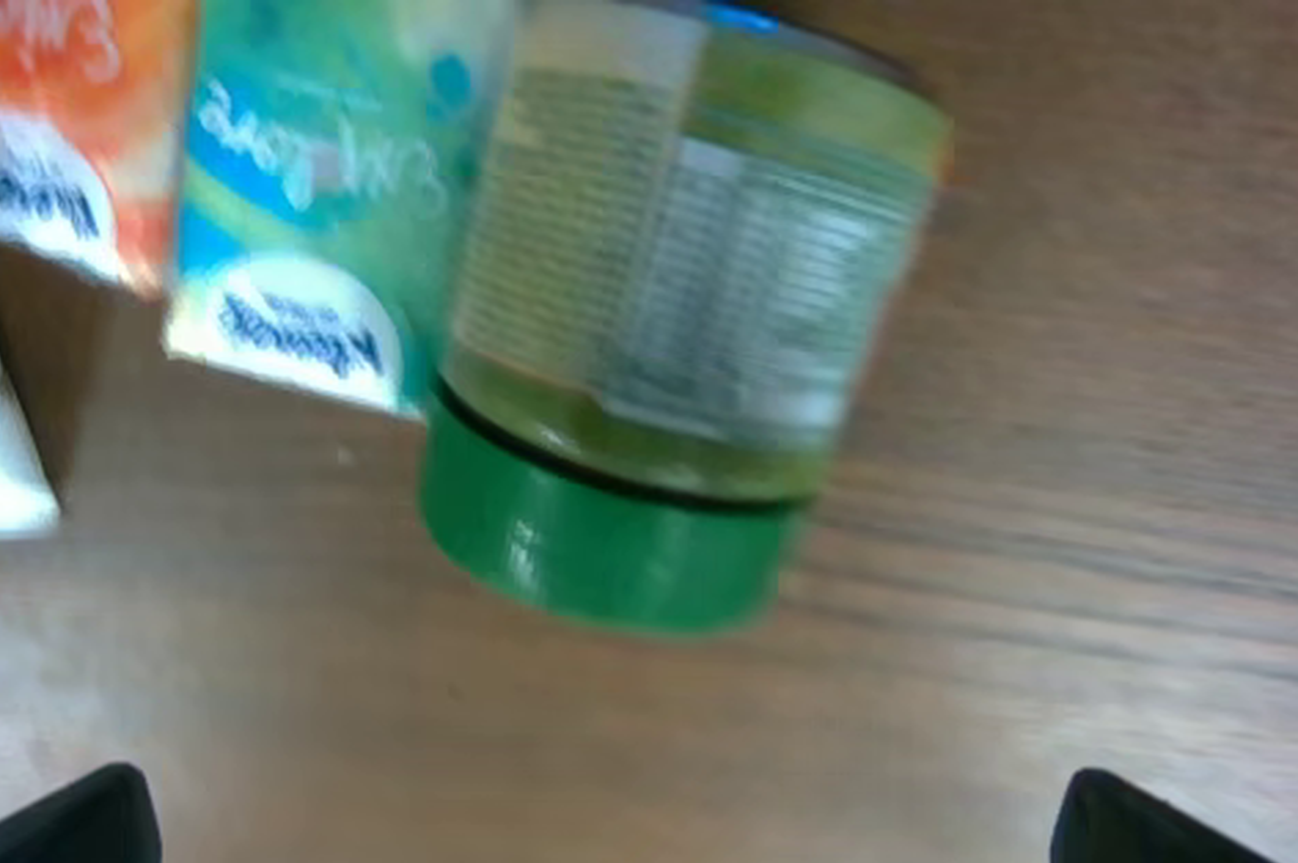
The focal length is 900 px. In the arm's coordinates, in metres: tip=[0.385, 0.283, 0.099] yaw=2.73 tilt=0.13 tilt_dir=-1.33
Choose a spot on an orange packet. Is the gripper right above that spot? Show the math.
Orange packet: pixel (39, 114)
Spot straight below the gripper: (616, 638)
Gap right in the picture ≈ -0.102 m
Gap up in the picture ≈ 0.076 m
Picture right, in the arm's axes = (cos(yaw), sin(yaw)) = (cos(2.73), sin(2.73)) = (-0.916, 0.400)
Picture up, in the arm's axes = (-sin(yaw), cos(yaw)) = (-0.400, -0.916)
Move = gap right × picture right + gap up × picture up = -0.102 × (-0.916, 0.400) + 0.076 × (-0.400, -0.916) = (0.063, -0.110) m
Target = tip + move = (0.385, 0.283) + (0.063, -0.110) = (0.448, 0.173) m
Distance to move = √(0.063² + (-0.110)²) = 0.127 m
Lined up (within 0.02 m)? 0.127 ≥ 0.02, so no
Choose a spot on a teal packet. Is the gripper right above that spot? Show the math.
Teal packet: pixel (331, 193)
Spot straight below the gripper: (616, 638)
Gap right in the picture ≈ -0.051 m
Gap up in the picture ≈ 0.063 m
Picture right, in the arm's axes = (cos(yaw), sin(yaw)) = (cos(2.73), sin(2.73)) = (-0.916, 0.400)
Picture up, in the arm's axes = (-sin(yaw), cos(yaw)) = (-0.400, -0.916)
Move = gap right × picture right + gap up × picture up = -0.051 × (-0.916, 0.400) + 0.063 × (-0.400, -0.916) = (0.022, -0.078) m
Target = tip + move = (0.385, 0.283) + (0.022, -0.078) = (0.407, 0.205) m
Distance to move = √(0.022² + (-0.078)²) = 0.081 m
Lined up (within 0.02 m)? 0.081 ≥ 0.02, so no
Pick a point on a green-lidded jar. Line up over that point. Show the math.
Green-lidded jar: pixel (672, 306)
Spot straight below the gripper: (616, 638)
Gap right in the picture ≈ 0.007 m
Gap up in the picture ≈ 0.049 m
Picture right, in the arm's axes = (cos(yaw), sin(yaw)) = (cos(2.73), sin(2.73)) = (-0.916, 0.400)
Picture up, in the arm's axes = (-sin(yaw), cos(yaw)) = (-0.400, -0.916)
Move = gap right × picture right + gap up × picture up = 0.007 × (-0.916, 0.400) + 0.049 × (-0.400, -0.916) = (-0.026, -0.042) m
Target = tip + move = (0.385, 0.283) + (-0.026, -0.042) = (0.359, 0.241) m
Distance to move = √((-0.026)² + (-0.042)²) = 0.049 m
Lined up to begin with (within 0.02 m)? 0.049 ≥ 0.02, so no
